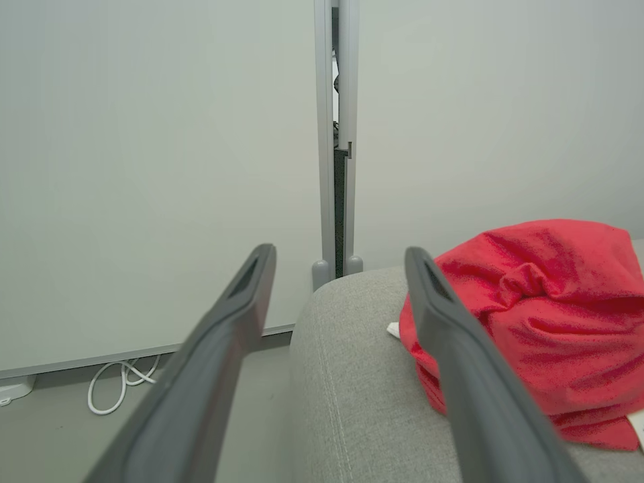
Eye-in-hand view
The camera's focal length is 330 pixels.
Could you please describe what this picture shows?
Two grey gripper fingers reach toward a grey upholstered surface with a crumpled red cloth on it, in front of pale panels and a grey floor where a white cable lies.

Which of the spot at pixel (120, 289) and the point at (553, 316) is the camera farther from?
spot at pixel (120, 289)

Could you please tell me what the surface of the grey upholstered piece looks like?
It has a finely woven, slightly speckled fabric texture.

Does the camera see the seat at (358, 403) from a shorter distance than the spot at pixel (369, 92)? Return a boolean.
true

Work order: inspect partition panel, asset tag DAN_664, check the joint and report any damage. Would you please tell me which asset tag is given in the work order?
The asset tag given is DAN_664.

